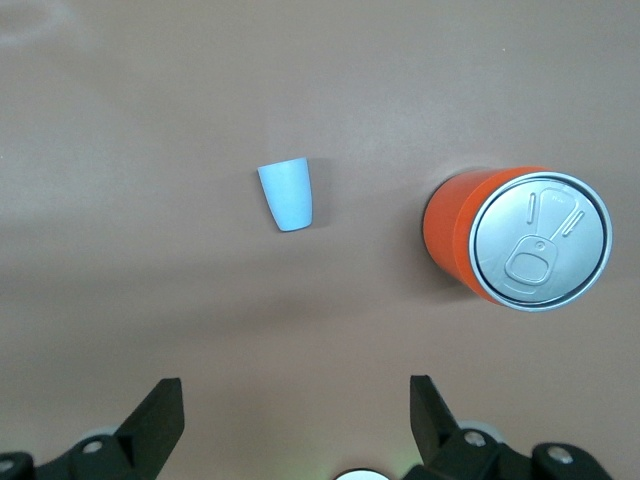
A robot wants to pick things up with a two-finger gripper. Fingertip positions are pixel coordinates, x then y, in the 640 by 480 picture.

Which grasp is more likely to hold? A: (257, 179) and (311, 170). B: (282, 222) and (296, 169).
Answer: A

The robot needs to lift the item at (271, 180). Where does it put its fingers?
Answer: [[262, 201], [316, 190]]

